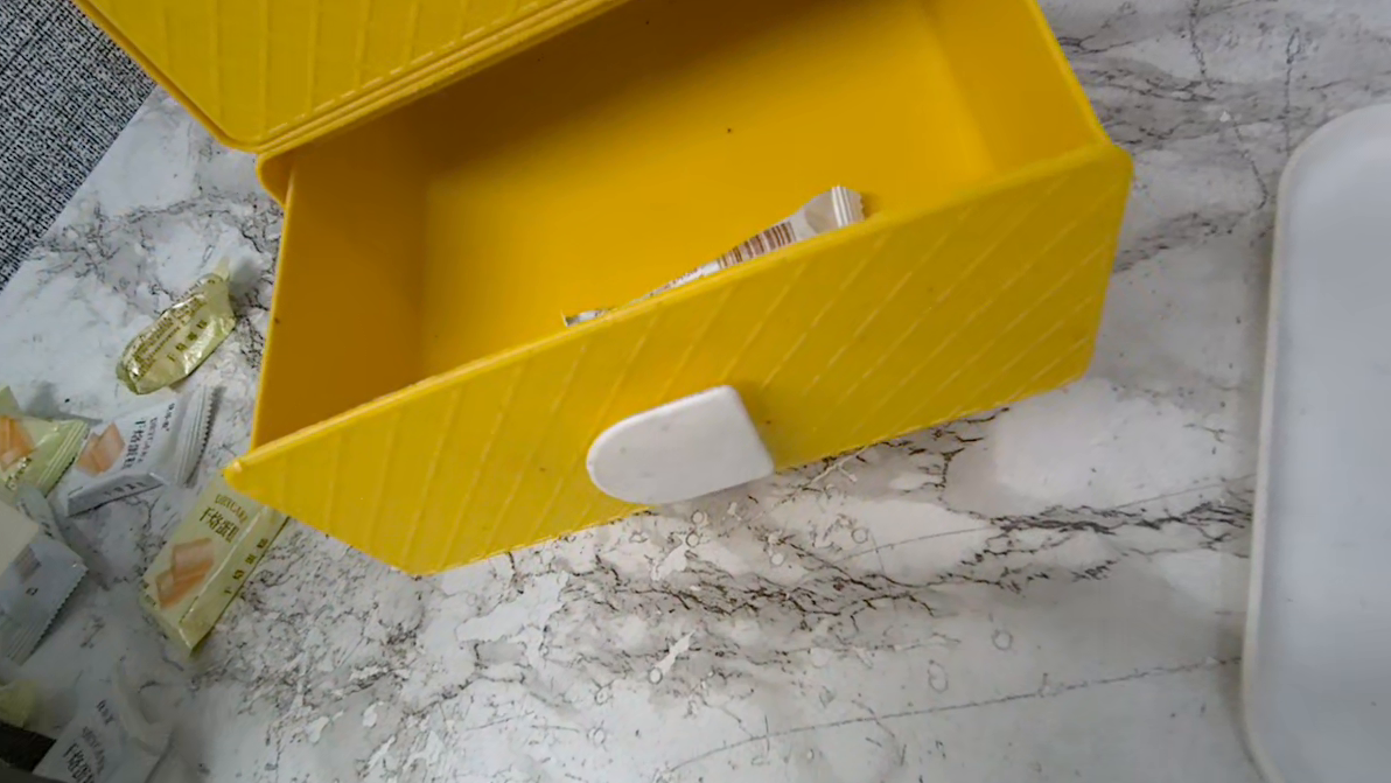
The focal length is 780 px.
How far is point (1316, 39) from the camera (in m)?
0.290
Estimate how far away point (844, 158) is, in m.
0.231
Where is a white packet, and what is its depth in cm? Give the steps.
Pixel: (140, 455)
Edge pixels: (57, 485), (211, 425)
Apparent size = √((211 - 57)² + (485 - 425)²) = 165 px
Real size ≈ 9.3 cm
Distance from the camera = focal length · real size / apparent size = 780 · 9.3 / 165 = 44.0 cm
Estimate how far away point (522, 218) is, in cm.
26.5
